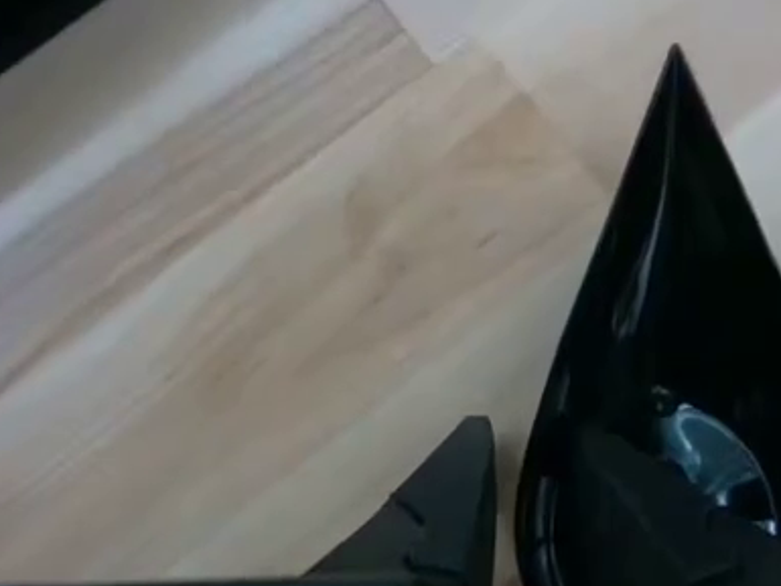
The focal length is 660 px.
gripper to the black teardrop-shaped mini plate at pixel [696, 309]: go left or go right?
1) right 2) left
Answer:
1)
